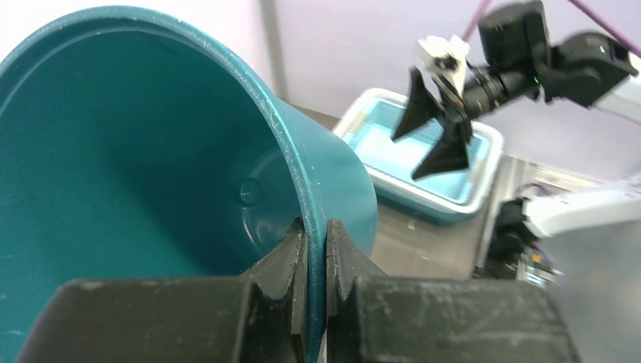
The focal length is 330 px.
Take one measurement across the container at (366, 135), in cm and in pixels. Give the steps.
Physical span ≈ 36.5 cm
Edges: (334, 129), (491, 185)
Apparent span = √((491 − 334)² + (185 − 129)²) = 167 px
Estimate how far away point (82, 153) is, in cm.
20.7
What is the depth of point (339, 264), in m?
0.089
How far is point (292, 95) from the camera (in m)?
1.108
